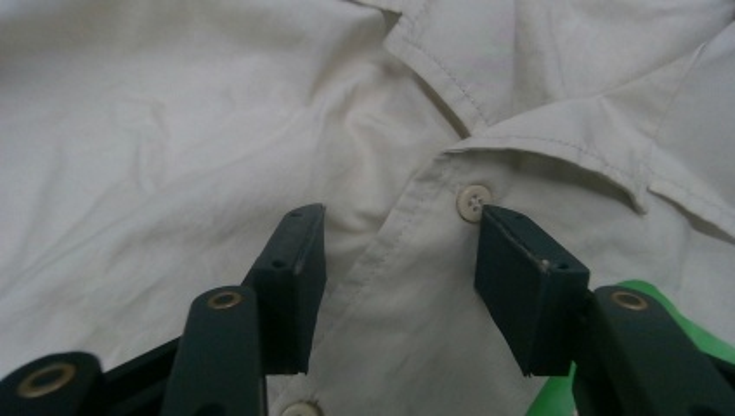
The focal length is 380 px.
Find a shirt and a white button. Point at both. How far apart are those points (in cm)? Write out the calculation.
Shirt: pixel (200, 117), depth: about 13.8 cm
White button: pixel (475, 196), depth: about 11.3 cm
Difference in the image plane: about 9.9 cm
Depth difference = 13.8 - 11.3 = 2.5 cm
Distance = sqrt(difference in the image plane^2 + depth difference^2) = sqrt(9.9^2 + 2.5^2) = 10.2 cm
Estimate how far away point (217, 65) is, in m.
0.14
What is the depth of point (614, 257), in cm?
11.3
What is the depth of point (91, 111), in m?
0.14
